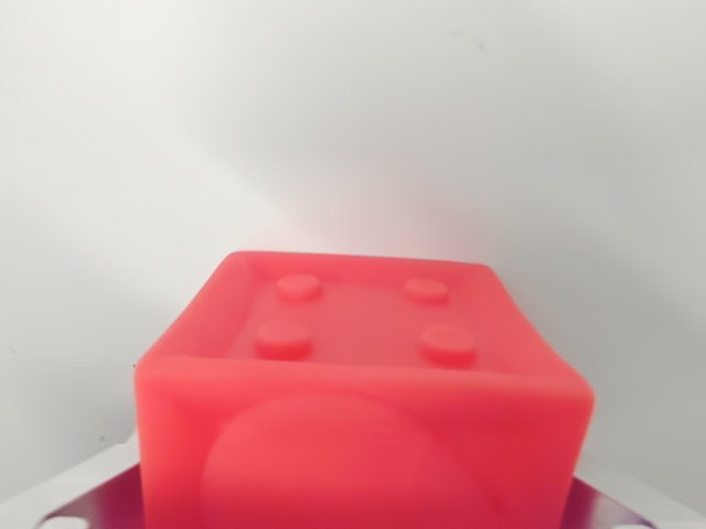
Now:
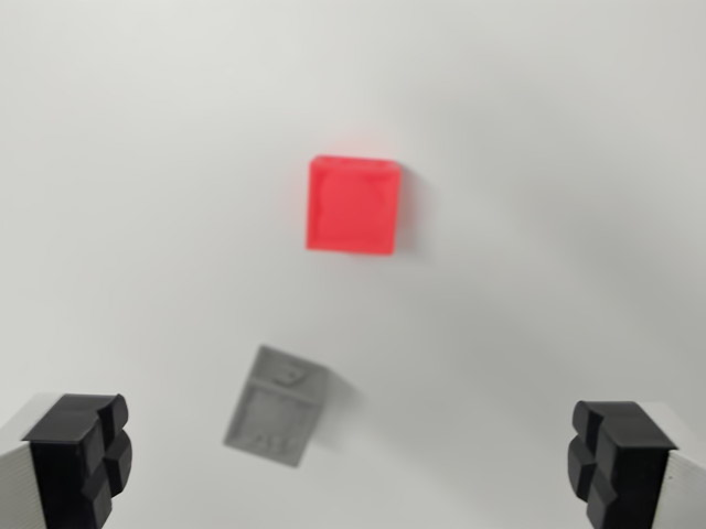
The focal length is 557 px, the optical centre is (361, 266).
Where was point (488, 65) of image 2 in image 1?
out of view
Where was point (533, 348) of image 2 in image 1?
out of view
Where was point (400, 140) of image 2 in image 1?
[513, 199]
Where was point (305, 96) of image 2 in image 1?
[176, 49]
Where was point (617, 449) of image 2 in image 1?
on the gripper
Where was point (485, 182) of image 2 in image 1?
out of view
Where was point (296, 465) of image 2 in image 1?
out of view
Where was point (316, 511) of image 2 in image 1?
out of view
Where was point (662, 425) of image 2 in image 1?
on the gripper
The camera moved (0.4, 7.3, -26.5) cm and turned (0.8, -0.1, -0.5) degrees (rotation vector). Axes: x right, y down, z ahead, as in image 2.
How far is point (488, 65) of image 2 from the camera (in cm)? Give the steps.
In image 1: out of view, so can't triangulate
Estimated depth ~ 36.4 cm
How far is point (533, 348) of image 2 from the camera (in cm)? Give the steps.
In image 1: out of view, so can't triangulate
Estimated depth ~ 41.8 cm
